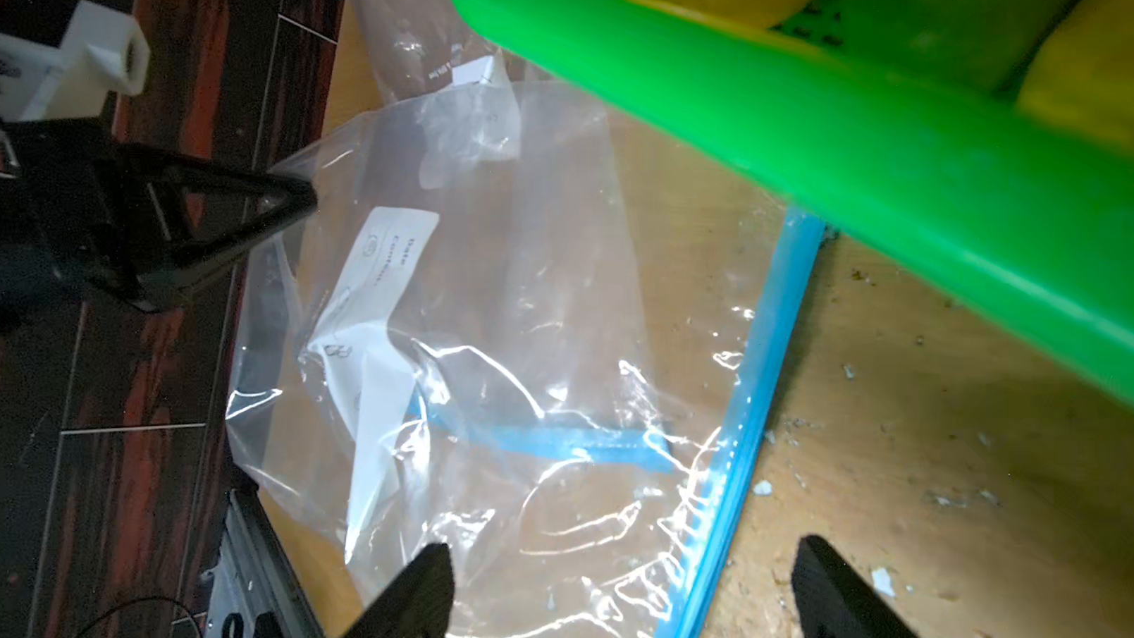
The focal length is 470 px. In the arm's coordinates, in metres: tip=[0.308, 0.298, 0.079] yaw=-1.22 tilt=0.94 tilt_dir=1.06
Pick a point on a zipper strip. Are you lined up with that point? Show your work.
Zipper strip: at (731, 463)
Where the gripper would land if lowered straight down: (768, 507)
Offset right in the image ~ -0.011 m
Offset up in the image ~ 0.011 m
Image right, in the arm's axes = (cos(yaw), sin(yaw)) = (cos(-1.22), sin(-1.22)) = (0.344, -0.939)
Image up, in the arm's axes = (-sin(yaw), cos(yaw)) = (0.939, 0.344)
Move = offset right * image right + offset up * image up = -0.011 * (0.344, -0.939) + 0.011 * (0.939, 0.344) = (0.007, 0.014) m
New position = tip + move = (0.308, 0.298) + (0.007, 0.014) = (0.315, 0.312) m
Length of the move = sqrt(0.007**2 + 0.014**2) = 0.016 m
Lined up (within 0.02 m)? 0.016 < 0.02, so yes
